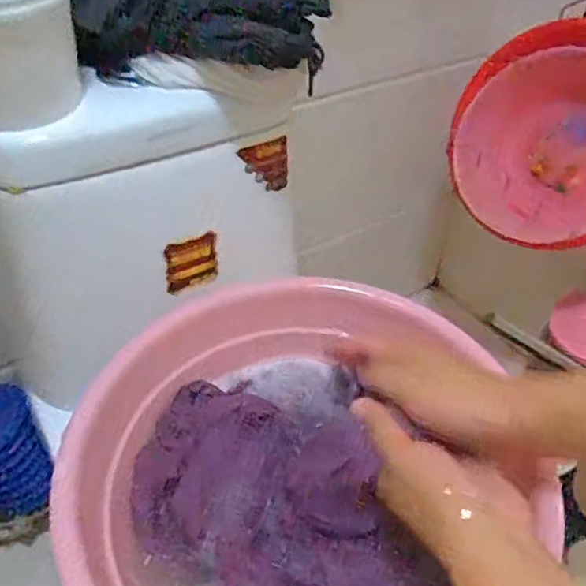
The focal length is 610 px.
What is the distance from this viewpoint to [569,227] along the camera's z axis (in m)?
1.028

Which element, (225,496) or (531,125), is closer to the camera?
(225,496)

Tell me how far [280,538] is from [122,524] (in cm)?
12.7

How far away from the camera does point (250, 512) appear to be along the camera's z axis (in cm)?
52.7

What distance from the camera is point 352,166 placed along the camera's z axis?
3.670 feet

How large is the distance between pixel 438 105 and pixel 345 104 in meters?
0.179

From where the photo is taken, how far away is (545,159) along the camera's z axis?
989 millimetres

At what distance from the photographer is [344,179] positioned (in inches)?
44.62

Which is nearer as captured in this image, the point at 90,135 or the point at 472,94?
the point at 90,135

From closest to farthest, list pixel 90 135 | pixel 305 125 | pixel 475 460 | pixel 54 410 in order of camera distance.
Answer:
pixel 475 460 → pixel 90 135 → pixel 54 410 → pixel 305 125

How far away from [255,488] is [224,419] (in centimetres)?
6.9

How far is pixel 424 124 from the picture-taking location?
1085 millimetres

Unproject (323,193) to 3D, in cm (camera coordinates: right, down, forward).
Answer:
(5.9, -19.0, 114.5)

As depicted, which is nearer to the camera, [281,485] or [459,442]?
[459,442]

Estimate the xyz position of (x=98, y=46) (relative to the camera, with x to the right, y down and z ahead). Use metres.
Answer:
(-0.190, -0.240, 0.578)

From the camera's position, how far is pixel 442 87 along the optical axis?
3.584ft

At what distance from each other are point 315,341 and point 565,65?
59.5cm

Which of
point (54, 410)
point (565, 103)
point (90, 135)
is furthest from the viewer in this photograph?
point (565, 103)

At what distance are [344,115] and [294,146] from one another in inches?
4.07

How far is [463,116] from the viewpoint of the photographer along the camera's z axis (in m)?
0.980

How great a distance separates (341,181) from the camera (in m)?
1.135

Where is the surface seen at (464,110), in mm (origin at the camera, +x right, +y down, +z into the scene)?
(285, -303, 984)

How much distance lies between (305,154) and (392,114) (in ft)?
0.563
